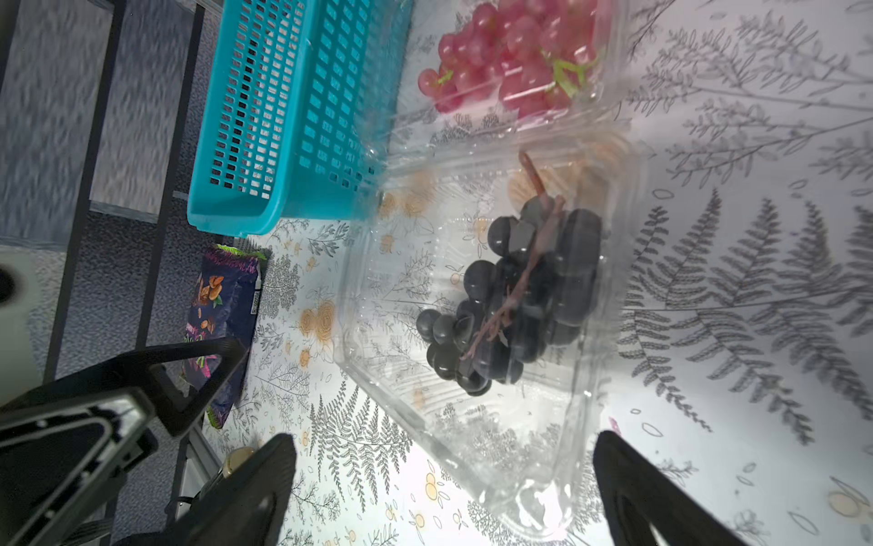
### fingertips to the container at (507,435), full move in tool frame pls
right: 4.2 cm; down: 8.3 cm; forward: 6.9 cm

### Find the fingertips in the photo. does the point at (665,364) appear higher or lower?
higher

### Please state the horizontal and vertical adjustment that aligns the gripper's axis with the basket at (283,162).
left: 10.6 cm; up: 6.0 cm

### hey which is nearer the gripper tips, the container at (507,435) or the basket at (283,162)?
the container

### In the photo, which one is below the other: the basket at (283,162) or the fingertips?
the fingertips

